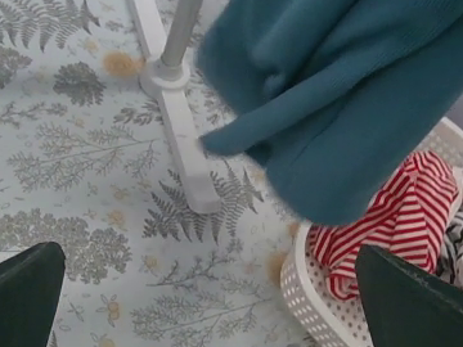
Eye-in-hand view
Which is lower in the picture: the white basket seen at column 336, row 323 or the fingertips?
The white basket seen at column 336, row 323
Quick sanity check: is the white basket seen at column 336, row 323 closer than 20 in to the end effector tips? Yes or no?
Yes
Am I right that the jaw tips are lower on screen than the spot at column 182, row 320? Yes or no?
No
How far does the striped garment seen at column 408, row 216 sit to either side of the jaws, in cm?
Right by 19.8 cm
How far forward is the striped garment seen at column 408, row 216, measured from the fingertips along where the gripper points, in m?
Roughly 0.231 m
